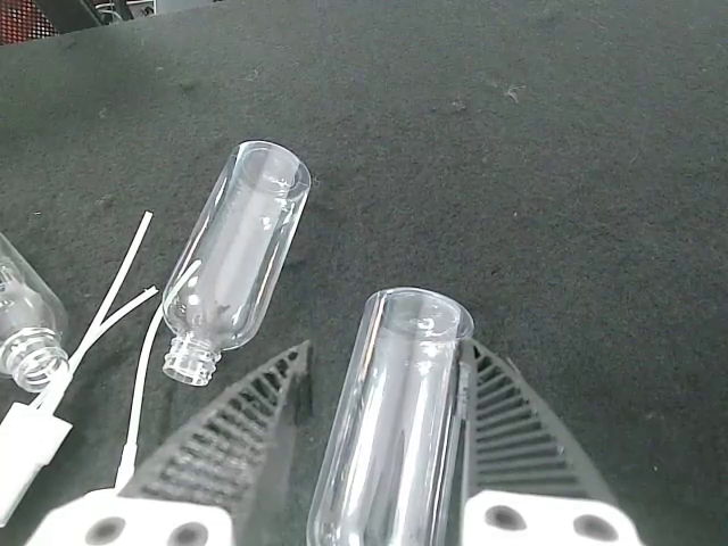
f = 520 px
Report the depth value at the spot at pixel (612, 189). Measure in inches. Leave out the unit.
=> 9.1
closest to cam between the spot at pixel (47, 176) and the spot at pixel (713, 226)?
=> spot at pixel (713, 226)
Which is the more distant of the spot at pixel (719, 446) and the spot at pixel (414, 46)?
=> spot at pixel (414, 46)
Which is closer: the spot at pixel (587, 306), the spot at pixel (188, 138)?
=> spot at pixel (587, 306)
